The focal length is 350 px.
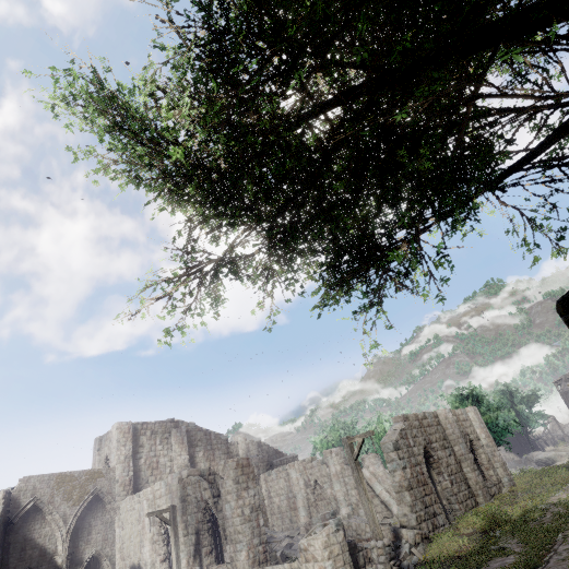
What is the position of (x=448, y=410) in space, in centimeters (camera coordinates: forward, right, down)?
(2458, 1131, 882)

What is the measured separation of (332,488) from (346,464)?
2317mm

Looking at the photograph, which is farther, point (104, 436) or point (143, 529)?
point (104, 436)

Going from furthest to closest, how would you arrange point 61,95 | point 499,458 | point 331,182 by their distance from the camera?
point 499,458 > point 61,95 > point 331,182

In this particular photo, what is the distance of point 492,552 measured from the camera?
1164 centimetres

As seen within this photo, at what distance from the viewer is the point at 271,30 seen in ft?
8.83

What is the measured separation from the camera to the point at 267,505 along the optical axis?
33.3m

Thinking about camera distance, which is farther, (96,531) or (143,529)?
(96,531)

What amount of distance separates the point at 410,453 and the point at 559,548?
352 inches

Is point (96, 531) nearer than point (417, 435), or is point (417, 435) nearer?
point (417, 435)

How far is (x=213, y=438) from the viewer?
33695 mm

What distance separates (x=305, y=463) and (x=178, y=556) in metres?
17.3

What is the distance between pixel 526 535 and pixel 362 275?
13779mm

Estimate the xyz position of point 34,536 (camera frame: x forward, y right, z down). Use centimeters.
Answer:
(2090, -1613, 1624)

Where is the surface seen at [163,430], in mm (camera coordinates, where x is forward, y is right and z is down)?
(30759, -11161, 13414)

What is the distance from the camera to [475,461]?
24.6m

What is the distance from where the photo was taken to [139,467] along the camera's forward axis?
27.8m

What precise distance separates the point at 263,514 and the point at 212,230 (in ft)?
119

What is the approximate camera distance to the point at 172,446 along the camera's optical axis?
100 ft

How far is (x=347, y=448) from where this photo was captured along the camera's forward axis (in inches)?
545

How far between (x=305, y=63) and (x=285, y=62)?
439 mm

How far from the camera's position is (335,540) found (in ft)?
41.6

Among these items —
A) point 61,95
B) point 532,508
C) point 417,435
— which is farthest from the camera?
point 417,435
